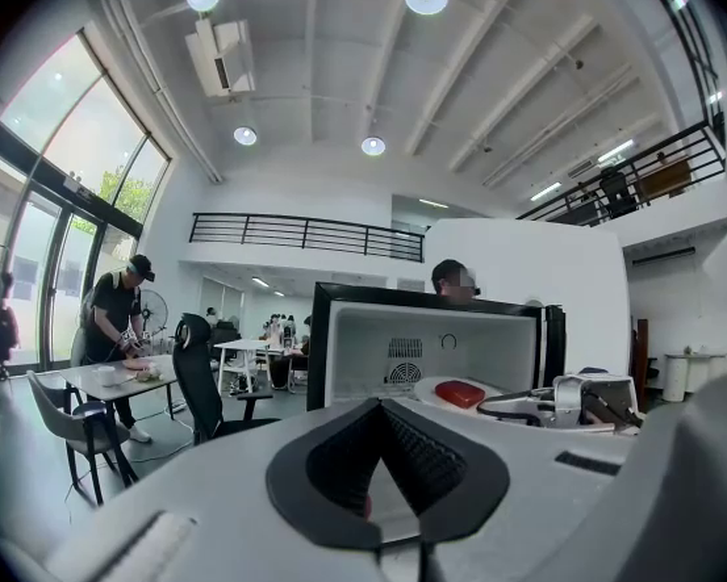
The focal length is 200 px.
(1) Guess how far the food @ column 460, row 393 is from the lens.
A. 1.03 metres
B. 0.50 metres
C. 2.13 metres
D. 0.24 metres
Solution: D.
(2) Guess how far the fridge @ column 356, row 339 is from the lens.
A. 0.23 metres
B. 0.44 metres
Solution: B.
(3) Guess how far the spot at pixel column 233, row 239 is from the lens.
A. 14.54 metres
B. 3.96 metres
C. 7.59 metres
Solution: B.
(4) Guess how far the spot at pixel column 301, row 153 is from the lens.
A. 4.39 metres
B. 2.67 metres
C. 1.62 metres
Solution: A.
(5) Guess how far the spot at pixel column 492, row 149 is from the lens.
A. 1.88 metres
B. 3.84 metres
C. 0.92 metres
Solution: B.
(6) Guess how far the spot at pixel column 527, row 343 is from the lens.
A. 0.30 metres
B. 0.52 metres
Solution: A.
(7) The spot at pixel column 484, row 138 is how far from the camera?
A. 14.38 metres
B. 7.19 metres
C. 1.80 metres
D. 3.60 metres
Solution: D.
(8) How far is the spot at pixel column 297, row 252 from me, looking through this camera?
A. 19.96 metres
B. 4.18 metres
C. 1.92 metres
D. 9.14 metres
Solution: B.
